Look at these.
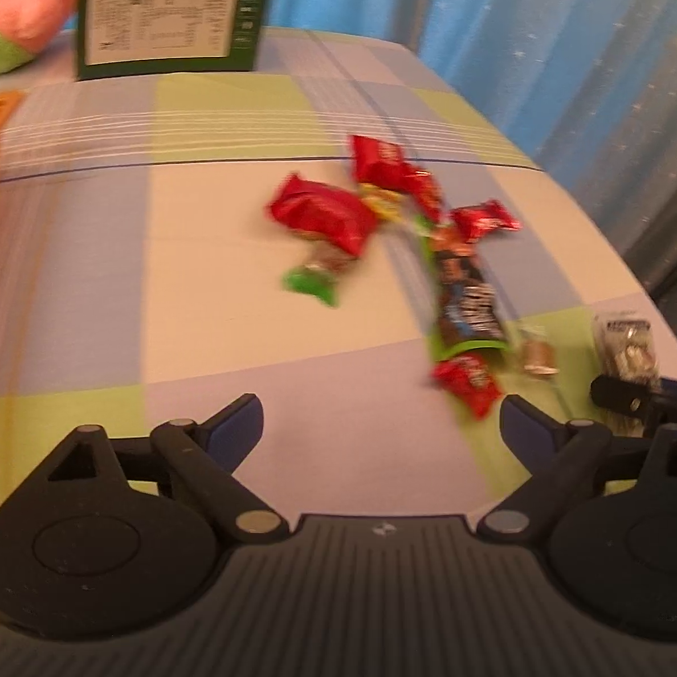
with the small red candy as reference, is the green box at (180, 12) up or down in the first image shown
up
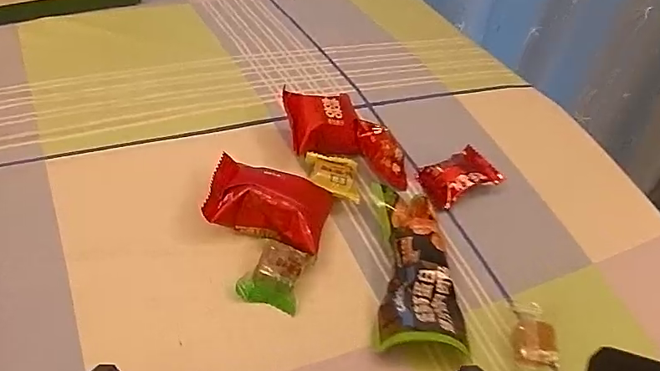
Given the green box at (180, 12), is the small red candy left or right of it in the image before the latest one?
right
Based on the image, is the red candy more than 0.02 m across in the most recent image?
Yes.
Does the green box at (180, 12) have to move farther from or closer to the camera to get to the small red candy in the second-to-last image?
closer
